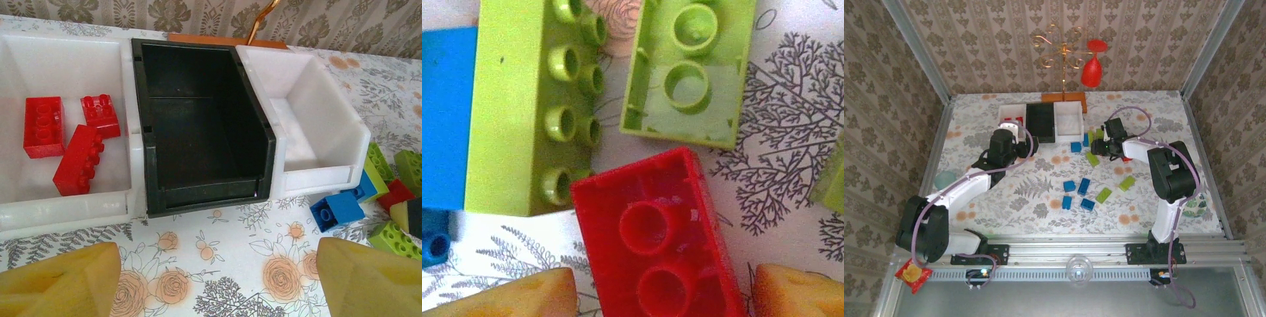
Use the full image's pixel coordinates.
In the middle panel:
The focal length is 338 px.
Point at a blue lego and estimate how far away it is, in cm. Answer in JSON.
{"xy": [439, 116], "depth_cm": 8.8}
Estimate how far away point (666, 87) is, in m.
0.095
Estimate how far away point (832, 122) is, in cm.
9.3
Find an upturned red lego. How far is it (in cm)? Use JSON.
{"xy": [659, 249], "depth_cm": 7.8}
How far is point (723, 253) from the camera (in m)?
0.086
